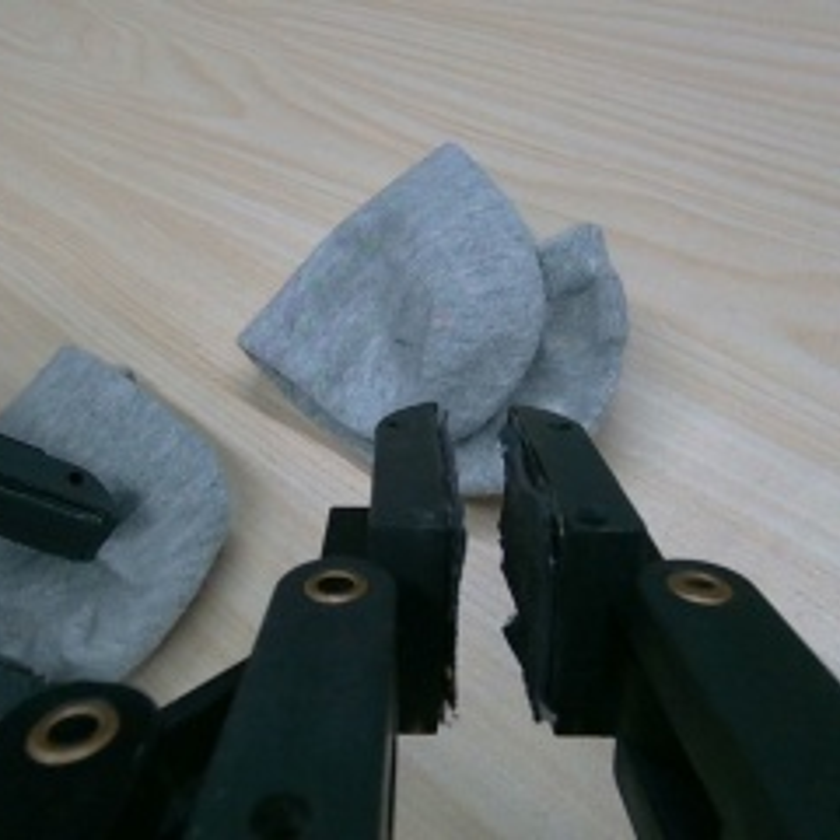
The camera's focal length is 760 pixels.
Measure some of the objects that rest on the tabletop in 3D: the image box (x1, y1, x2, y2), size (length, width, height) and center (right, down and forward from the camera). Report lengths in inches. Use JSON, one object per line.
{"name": "gray fabric cap", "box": [238, 144, 546, 452], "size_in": [2.7, 2.5, 1.4], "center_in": [-0.1, -0.8, 7.2]}

